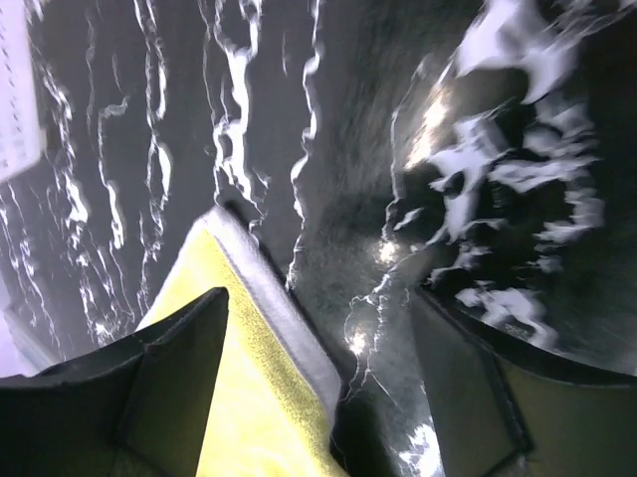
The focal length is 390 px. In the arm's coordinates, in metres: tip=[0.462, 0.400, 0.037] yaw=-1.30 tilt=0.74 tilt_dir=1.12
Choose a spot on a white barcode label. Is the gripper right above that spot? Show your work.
White barcode label: pixel (21, 134)
Where the gripper would land: (349, 269)
Error right in the picture ≈ -0.261 m
Error up in the picture ≈ 0.040 m
Picture right, in the arm's axes = (cos(yaw), sin(yaw)) = (cos(-1.30), sin(-1.30)) = (0.267, -0.964)
Picture up, in the arm's axes = (-sin(yaw), cos(yaw)) = (0.964, 0.267)
Move = error right * picture right + error up * picture up = -0.261 * (0.267, -0.964) + 0.040 * (0.964, 0.267) = (-0.031, 0.262) m
New position = tip + move = (0.462, 0.400) + (-0.031, 0.262) = (0.431, 0.662) m
Length of the move = sqrt((-0.031)^2 + 0.262^2) = 0.264 m
Lined up (within 0.02 m)? 0.264 >= 0.02, so no
